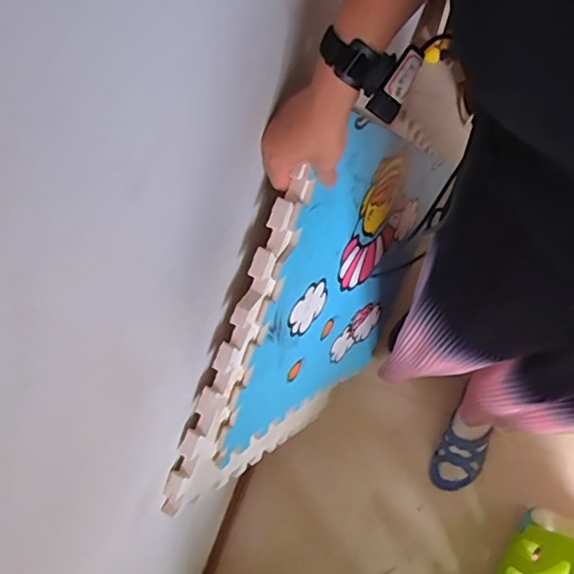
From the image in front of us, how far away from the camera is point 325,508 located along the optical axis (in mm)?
1263

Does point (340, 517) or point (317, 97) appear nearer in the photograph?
point (317, 97)

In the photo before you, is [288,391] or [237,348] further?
[288,391]

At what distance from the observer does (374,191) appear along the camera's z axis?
2.658 ft

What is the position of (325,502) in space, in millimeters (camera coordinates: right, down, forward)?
(91, 501, 1269)

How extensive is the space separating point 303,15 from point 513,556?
3.590 feet

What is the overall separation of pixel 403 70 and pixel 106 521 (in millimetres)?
512

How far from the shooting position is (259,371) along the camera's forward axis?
71.3 centimetres

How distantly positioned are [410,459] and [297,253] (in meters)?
0.821

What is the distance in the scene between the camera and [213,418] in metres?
0.675

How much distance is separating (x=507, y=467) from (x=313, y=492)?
45.5 centimetres

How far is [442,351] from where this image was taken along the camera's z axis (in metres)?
0.682

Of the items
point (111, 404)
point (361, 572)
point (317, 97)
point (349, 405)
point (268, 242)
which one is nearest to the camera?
point (111, 404)

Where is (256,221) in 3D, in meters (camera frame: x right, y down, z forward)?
(-0.036, -0.076, 0.655)

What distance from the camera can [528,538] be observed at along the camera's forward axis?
1101 mm

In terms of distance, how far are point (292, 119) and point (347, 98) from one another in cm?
6.6

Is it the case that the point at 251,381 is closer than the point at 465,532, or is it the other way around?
the point at 251,381

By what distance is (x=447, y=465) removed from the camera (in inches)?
47.38

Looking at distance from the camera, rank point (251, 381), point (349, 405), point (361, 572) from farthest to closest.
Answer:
1. point (349, 405)
2. point (361, 572)
3. point (251, 381)

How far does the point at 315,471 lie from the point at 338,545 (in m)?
0.169

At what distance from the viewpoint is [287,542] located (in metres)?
1.230

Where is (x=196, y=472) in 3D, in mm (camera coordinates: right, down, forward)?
(-114, 237, 700)

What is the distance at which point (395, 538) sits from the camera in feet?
3.987
